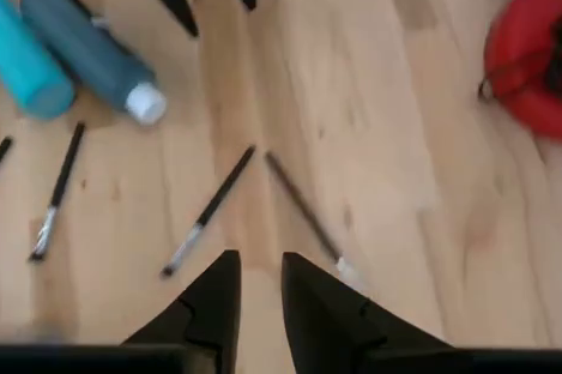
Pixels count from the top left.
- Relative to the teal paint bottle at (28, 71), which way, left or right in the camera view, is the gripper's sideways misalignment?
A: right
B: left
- A: right
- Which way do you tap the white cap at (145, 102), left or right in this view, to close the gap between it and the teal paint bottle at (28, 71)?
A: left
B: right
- A: left
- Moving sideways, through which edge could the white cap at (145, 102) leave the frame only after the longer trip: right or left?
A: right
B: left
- A: right
